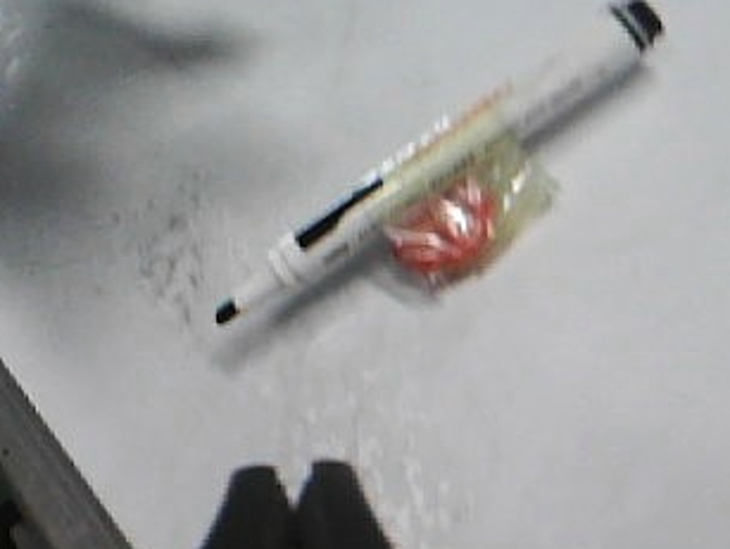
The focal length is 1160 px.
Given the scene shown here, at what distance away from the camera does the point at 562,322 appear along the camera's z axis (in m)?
0.284

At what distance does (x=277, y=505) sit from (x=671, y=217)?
19.7 cm

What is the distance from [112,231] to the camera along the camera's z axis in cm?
37.1

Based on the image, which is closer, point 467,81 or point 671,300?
point 671,300

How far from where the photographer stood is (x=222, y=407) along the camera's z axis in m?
0.320

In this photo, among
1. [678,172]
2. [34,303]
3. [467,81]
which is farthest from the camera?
[34,303]

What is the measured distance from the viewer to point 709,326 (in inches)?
10.47

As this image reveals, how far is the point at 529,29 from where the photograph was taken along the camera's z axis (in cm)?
32.3

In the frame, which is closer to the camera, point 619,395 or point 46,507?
point 619,395

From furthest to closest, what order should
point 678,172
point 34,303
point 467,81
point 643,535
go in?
point 34,303, point 467,81, point 678,172, point 643,535

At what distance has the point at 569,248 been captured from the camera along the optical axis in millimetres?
291

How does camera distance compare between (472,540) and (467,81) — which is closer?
(472,540)

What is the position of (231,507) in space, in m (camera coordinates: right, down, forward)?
(-0.012, 0.021, 0.104)

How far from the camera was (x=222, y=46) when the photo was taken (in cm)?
38.4

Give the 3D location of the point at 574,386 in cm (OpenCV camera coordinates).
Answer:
(4.9, 2.6, 27.6)

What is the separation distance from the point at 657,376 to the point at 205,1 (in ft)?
0.702

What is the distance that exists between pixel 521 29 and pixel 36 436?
0.609ft

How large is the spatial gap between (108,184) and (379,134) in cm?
10.2

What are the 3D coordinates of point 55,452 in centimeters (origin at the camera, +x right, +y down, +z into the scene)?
(-9.2, 5.3, 34.3)

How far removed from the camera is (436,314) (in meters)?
0.302

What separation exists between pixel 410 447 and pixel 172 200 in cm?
12.2

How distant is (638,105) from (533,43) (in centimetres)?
3.9

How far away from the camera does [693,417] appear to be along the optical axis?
26.0 centimetres
